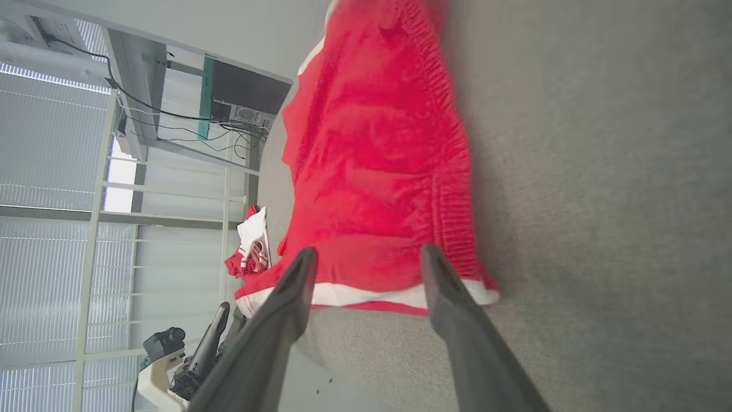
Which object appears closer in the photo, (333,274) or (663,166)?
(663,166)

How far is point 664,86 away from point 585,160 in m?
0.034

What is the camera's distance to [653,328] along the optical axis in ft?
0.305

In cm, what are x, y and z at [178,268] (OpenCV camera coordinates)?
(-107.7, 37.1, 160.3)

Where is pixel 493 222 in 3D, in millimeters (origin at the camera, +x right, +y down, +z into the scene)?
(66, 10, 144)

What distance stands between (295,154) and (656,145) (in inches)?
12.53

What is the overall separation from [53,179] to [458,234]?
2.067m

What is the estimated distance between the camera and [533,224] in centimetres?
12.8

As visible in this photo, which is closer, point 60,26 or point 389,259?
point 389,259

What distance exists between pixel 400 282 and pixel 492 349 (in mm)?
112

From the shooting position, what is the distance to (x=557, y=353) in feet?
0.386

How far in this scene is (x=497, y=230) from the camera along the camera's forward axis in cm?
14.2

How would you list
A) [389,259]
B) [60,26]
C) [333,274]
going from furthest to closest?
[60,26] > [333,274] > [389,259]

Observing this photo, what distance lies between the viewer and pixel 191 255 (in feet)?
5.394

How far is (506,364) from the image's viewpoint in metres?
0.060

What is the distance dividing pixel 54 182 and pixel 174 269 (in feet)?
2.418

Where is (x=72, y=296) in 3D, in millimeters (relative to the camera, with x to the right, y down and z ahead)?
(-1465, 461, 1348)

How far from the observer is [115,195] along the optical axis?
150.0cm

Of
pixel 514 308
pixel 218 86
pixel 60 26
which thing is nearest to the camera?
pixel 514 308

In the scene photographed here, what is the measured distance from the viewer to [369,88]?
21.2 centimetres

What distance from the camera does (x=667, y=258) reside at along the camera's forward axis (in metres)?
0.092

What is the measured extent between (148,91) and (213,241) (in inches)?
39.10

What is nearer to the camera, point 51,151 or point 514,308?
point 514,308
